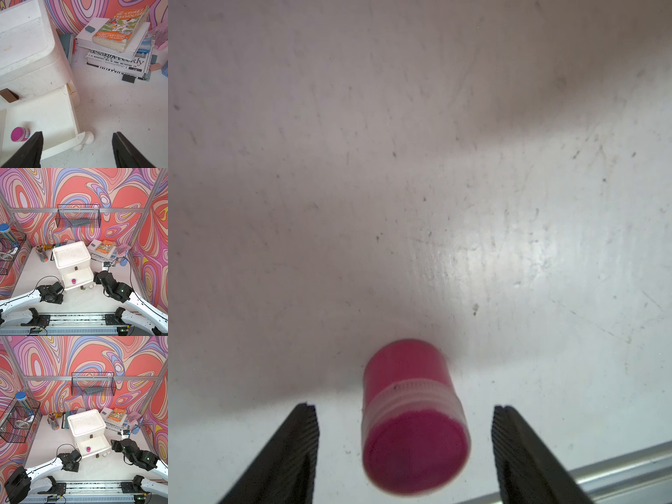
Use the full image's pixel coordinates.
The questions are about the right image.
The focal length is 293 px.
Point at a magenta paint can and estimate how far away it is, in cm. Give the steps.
Location: (413, 421)
Opposite edges: (362, 417), (465, 417)
Apparent span = 465 - 362 = 103 px
Real span: about 3.1 cm
Distance = focal length * real span / apparent span = 293 * 3.1 / 103 = 8.8 cm
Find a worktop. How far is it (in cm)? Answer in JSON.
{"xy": [402, 182], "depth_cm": 9.4}
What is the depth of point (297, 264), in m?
0.098
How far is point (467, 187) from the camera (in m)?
0.097
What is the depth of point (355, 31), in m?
0.080
